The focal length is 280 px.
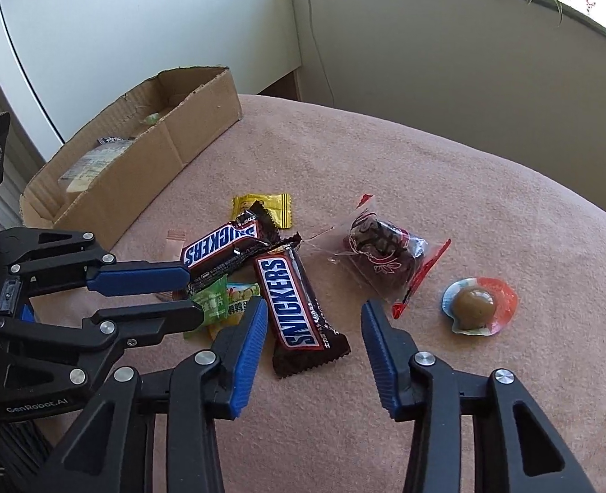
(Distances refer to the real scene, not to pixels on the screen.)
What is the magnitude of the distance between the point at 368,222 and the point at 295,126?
163mm

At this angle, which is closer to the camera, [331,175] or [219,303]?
[219,303]

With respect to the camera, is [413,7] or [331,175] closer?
[331,175]

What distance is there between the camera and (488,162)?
0.20m

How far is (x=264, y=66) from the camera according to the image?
0.57m

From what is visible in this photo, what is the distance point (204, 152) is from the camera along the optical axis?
26.0cm

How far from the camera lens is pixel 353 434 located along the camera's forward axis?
11.6 centimetres

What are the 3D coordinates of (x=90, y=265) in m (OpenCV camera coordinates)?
(-0.117, 0.012, 0.120)

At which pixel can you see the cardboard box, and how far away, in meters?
(165, 139), 0.211 meters

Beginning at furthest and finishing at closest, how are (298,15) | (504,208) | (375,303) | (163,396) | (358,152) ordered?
(298,15)
(358,152)
(504,208)
(375,303)
(163,396)

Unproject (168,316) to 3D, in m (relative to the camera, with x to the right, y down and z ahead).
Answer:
(-0.062, 0.033, 0.116)

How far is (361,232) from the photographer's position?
0.473 ft

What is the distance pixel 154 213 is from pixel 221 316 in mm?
135

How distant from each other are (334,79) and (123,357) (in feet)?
2.41

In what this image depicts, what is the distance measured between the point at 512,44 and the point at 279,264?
24.09 inches

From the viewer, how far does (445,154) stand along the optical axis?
212 mm

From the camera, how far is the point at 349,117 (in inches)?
10.19

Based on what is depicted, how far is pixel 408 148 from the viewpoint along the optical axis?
222 millimetres
